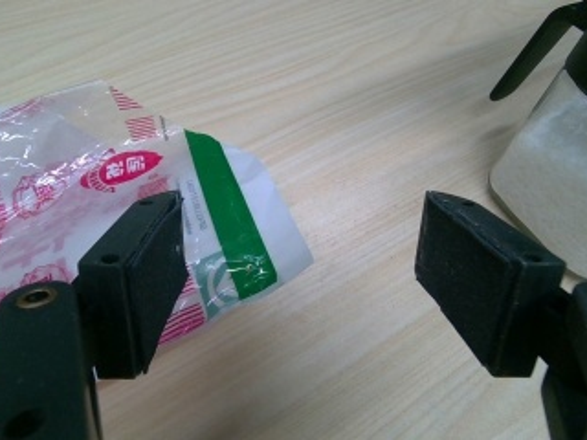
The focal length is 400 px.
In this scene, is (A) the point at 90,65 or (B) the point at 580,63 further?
(A) the point at 90,65

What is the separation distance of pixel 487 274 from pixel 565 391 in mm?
23

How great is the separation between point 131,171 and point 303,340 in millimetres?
90

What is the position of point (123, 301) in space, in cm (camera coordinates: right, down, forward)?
(-3.0, 1.4, 6.8)

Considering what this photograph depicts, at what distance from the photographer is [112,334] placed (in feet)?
0.228

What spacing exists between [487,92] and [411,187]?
0.335 feet

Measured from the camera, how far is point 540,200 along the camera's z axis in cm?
17.1

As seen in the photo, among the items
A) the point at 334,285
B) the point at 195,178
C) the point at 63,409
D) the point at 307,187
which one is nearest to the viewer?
the point at 63,409

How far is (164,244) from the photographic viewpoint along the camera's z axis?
0.276ft

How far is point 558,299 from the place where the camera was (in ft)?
0.246

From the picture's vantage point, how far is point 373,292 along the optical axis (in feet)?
0.542

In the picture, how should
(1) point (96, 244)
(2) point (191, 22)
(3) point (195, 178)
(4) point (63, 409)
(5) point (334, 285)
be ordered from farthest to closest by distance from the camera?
1. (2) point (191, 22)
2. (5) point (334, 285)
3. (3) point (195, 178)
4. (1) point (96, 244)
5. (4) point (63, 409)

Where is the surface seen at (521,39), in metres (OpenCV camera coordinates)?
(0.164, -0.130, 0.292)

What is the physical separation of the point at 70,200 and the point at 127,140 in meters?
0.031

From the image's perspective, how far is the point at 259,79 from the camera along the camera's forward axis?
0.241m

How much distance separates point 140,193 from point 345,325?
3.61 inches

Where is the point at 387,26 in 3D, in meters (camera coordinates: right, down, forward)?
(0.068, -0.140, 0.290)

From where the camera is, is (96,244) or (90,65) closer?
(96,244)

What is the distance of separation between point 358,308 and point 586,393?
0.322ft

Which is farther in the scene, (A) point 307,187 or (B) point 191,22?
(B) point 191,22

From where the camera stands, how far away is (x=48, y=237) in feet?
0.421

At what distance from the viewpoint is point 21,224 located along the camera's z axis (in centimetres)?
13.1

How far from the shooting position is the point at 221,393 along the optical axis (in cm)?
13.8
